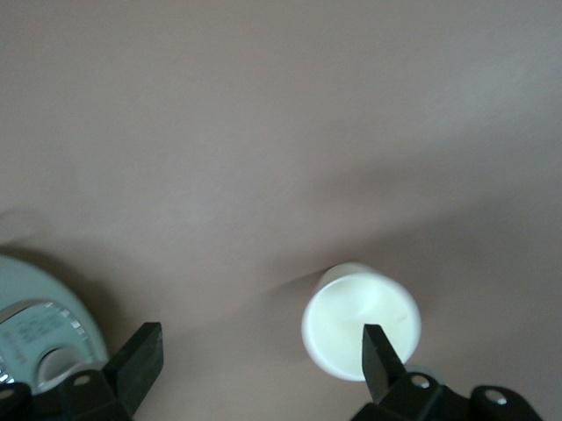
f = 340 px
the surface at (142,331) depth ... 14 centimetres
depth of the surface at (243,18) ... 31 centimetres
the surface at (113,279) distance from viewpoint ... 34 centimetres
depth of the surface at (227,213) ... 32 centimetres
camera range to the surface at (286,202) ... 32 centimetres
distance from camera to the surface at (220,74) ... 31 centimetres
line length the surface at (113,279) to the surface at (243,18) ... 28 centimetres
